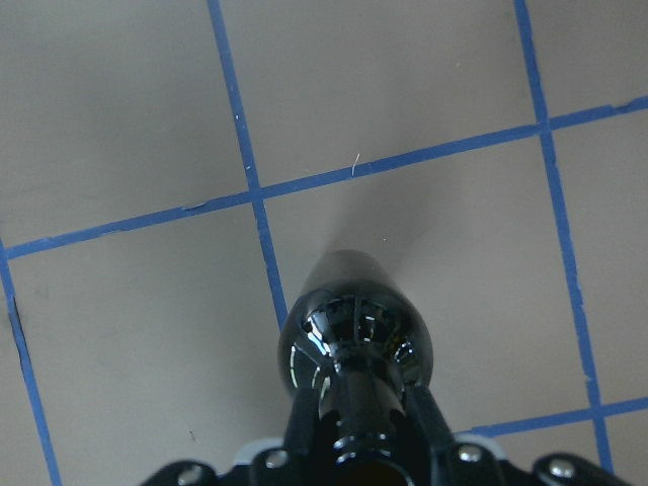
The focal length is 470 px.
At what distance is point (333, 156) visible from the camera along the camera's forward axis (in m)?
0.391

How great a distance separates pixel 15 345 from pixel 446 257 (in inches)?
15.47

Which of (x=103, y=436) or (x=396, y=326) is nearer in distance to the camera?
(x=396, y=326)

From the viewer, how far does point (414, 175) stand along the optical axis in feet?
1.267

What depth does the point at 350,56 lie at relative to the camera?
384 mm

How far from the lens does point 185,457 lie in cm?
41.8

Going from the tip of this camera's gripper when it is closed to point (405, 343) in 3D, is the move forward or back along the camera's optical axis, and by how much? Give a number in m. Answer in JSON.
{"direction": "forward", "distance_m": 0.043}

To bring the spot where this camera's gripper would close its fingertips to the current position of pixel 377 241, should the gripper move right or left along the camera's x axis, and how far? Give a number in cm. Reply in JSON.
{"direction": "right", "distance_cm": 2.9}

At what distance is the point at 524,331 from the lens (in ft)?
1.268

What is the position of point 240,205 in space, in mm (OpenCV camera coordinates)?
(-76, -30, 400)

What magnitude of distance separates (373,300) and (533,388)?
0.249 meters

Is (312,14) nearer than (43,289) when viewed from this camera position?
Yes

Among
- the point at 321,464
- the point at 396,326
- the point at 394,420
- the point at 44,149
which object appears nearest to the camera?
the point at 321,464

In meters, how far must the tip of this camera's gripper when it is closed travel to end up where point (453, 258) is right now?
0.250

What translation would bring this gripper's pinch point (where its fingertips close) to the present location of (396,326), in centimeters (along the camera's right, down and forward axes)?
(1.8, -2.2, 4.6)

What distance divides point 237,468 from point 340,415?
3.9cm

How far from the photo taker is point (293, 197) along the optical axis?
396 millimetres

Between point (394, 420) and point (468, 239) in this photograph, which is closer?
point (394, 420)

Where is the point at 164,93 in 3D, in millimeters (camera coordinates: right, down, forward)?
(-141, -125, 399)

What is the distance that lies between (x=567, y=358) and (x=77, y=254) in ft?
1.408

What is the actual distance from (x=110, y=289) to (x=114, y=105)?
16.0 cm

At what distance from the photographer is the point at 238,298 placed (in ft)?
1.328

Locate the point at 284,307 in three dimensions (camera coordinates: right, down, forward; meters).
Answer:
(-0.039, 0.058, 0.402)

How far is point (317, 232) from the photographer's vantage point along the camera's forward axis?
39.6cm

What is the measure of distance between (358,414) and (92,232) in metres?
0.357

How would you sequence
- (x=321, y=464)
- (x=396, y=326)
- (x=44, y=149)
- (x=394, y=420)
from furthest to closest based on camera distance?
(x=44, y=149) > (x=396, y=326) > (x=394, y=420) > (x=321, y=464)

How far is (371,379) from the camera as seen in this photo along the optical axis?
0.164m
